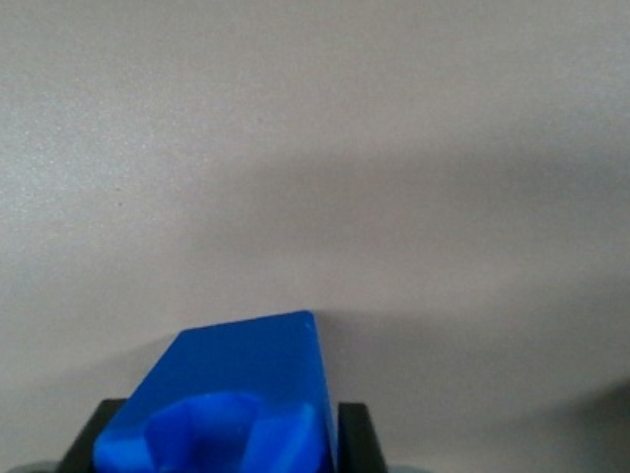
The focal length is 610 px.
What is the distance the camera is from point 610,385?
0.20 metres

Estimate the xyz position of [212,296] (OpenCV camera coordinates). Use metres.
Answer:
(-0.033, 0.019, 0.197)

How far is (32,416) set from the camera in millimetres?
201

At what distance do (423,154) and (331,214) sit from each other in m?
0.04

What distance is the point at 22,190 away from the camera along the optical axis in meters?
0.19

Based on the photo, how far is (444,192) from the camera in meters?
0.20

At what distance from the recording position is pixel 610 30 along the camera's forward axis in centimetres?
19.1

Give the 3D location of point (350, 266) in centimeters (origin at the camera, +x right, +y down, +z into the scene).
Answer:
(1.1, 0.9, 19.7)

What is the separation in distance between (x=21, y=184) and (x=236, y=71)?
0.08m

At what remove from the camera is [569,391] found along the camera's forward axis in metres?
0.20

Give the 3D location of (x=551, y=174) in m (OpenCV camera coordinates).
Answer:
(0.074, -0.020, 0.195)

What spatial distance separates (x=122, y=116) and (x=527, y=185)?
13.0cm

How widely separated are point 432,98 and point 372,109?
0.02 metres

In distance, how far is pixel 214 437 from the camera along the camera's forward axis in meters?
0.13

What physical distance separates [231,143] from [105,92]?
0.04 metres

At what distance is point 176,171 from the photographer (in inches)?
7.57

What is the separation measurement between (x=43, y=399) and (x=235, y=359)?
0.279 feet

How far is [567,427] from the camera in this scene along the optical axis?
0.20 metres
